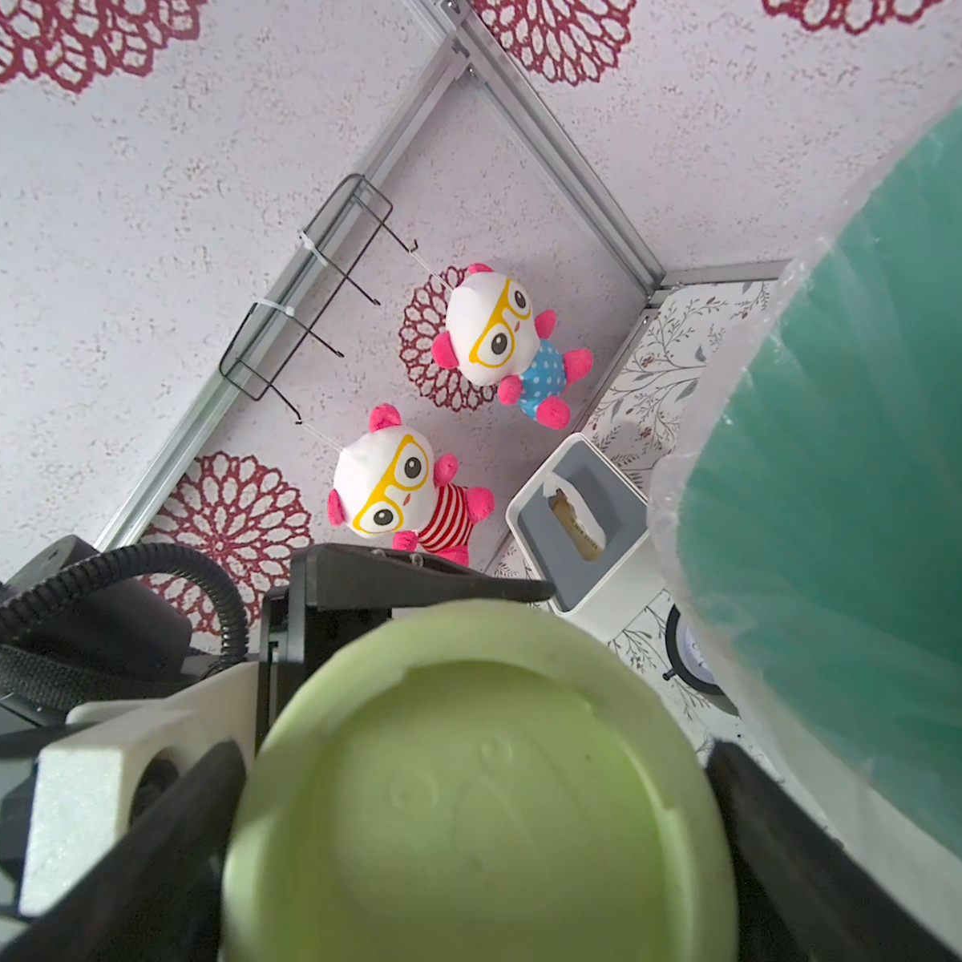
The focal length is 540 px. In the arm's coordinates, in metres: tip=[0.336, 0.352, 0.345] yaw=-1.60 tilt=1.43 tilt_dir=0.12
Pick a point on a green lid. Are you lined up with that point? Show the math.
Green lid: pixel (478, 810)
Where the gripper would land if lowered vertically: (479, 777)
Offset right in the picture ≈ 0.008 m
Offset up in the picture ≈ -0.009 m
Picture right, in the arm's axes = (cos(yaw), sin(yaw)) = (cos(-1.60), sin(-1.60)) = (-0.029, -1.000)
Picture up, in the arm's axes = (-sin(yaw), cos(yaw)) = (1.000, -0.029)
Move = offset right * picture right + offset up * picture up = 0.008 * (-0.029, -1.000) + (-0.009) * (1.000, -0.029) = (-0.009, -0.008) m
Target = tip + move = (0.336, 0.352) + (-0.009, -0.008) = (0.327, 0.344) m
Length of the move = sqrt((-0.009)^2 + (-0.008)^2) = 0.012 m
Lined up (within 0.02 m)? 0.012 < 0.02, so yes
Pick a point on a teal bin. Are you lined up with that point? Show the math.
Teal bin: pixel (955, 483)
Where the gripper would land if lowered vertically: (479, 777)
Offset right in the picture ≈ 0.105 m
Offset up in the picture ≈ 0.123 m
Picture right, in the arm's axes = (cos(yaw), sin(yaw)) = (cos(-1.60), sin(-1.60)) = (-0.029, -1.000)
Picture up, in the arm's axes = (-sin(yaw), cos(yaw)) = (1.000, -0.029)
Move = offset right * picture right + offset up * picture up = 0.105 * (-0.029, -1.000) + 0.123 * (1.000, -0.029) = (0.120, -0.109) m
Target = tip + move = (0.336, 0.352) + (0.120, -0.109) = (0.456, 0.243) m
Length of the move = sqrt(0.120^2 + (-0.109)^2) = 0.162 m
Lined up (within 0.02 m)? 0.162 >= 0.02, so no
